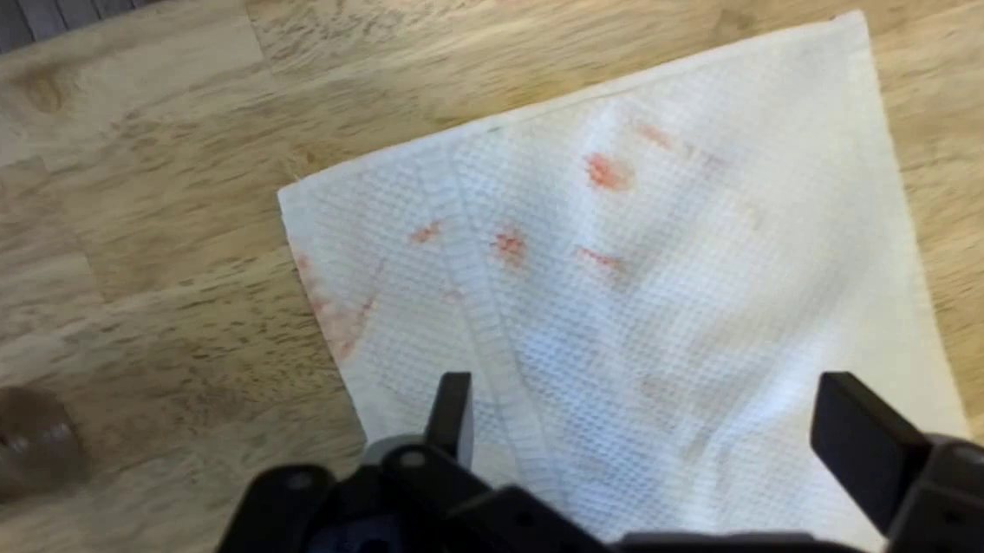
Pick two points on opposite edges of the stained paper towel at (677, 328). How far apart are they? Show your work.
Real span ~ 27.3 cm
Edge pixels: (355, 411), (921, 267)
Span in pixels = sqrt((921 - 355)**2 + (411 - 267)**2) = 584 px
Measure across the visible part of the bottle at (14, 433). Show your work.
Real span ~ 4.7 cm
Edge pixels: (1, 387), (34, 498)
Span in pixels = sqrt((34 - 1)**2 + (498 - 387)**2) = 116 px
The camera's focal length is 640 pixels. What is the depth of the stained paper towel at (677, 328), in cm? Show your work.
Distance from the camera = focal length * real span / span in pixels = 640 * 27.3 / 584 = 29.9 cm
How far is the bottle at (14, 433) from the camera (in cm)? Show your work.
Distance from the camera = focal length * real span / span in pixels = 640 * 4.7 / 116 = 25.9 cm
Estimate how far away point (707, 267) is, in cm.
29.0
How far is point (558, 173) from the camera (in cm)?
27.8
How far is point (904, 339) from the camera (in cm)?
30.8
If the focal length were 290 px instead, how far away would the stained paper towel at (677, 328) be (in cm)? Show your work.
Distance from the camera = focal length * real span / span in pixels = 290 * 27.3 / 584 = 13.6 cm
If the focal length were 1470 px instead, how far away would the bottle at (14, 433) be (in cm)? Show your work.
Distance from the camera = focal length * real span / span in pixels = 1470 * 4.7 / 116 = 59.6 cm
